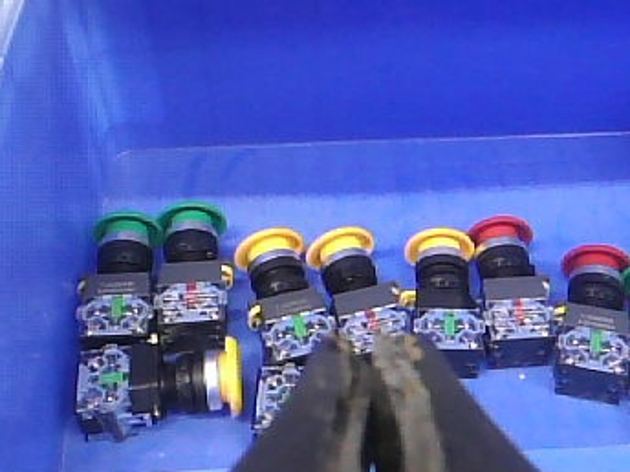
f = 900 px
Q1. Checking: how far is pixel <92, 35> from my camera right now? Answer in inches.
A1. About 19.4 in

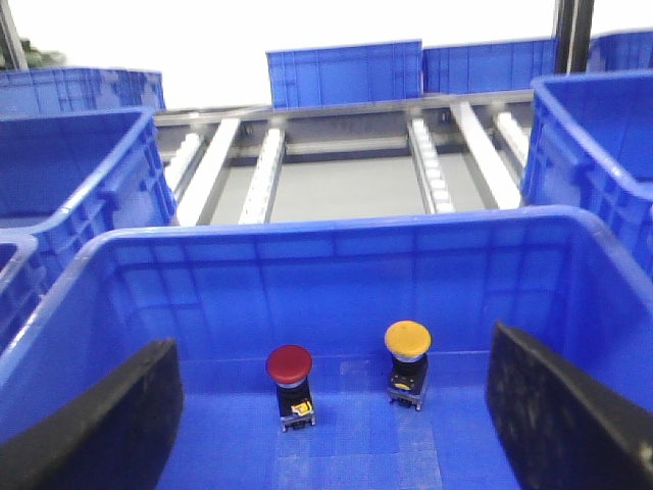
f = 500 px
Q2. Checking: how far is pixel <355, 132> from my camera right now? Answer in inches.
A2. About 41.4 in

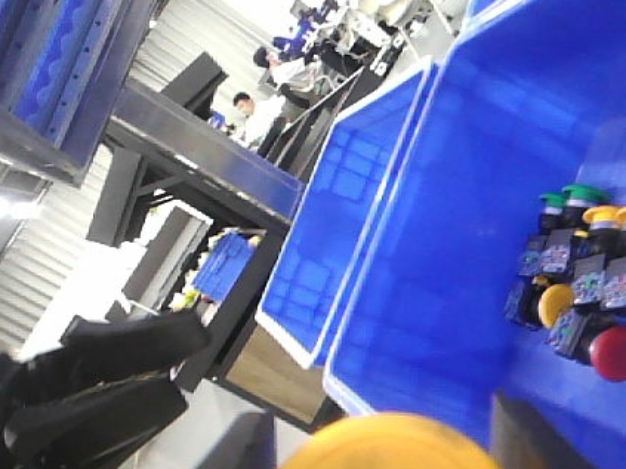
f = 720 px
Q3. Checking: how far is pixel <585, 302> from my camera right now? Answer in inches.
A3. About 20.9 in

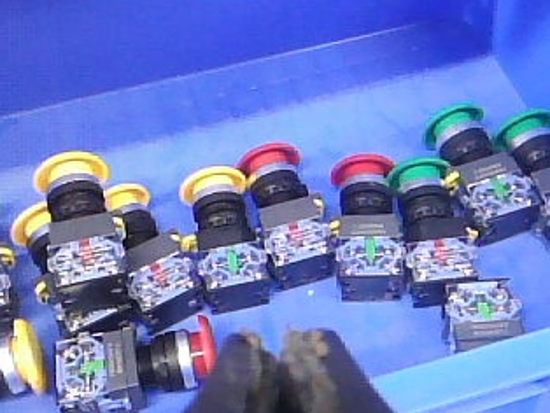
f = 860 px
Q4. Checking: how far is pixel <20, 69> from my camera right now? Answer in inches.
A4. About 20.0 in

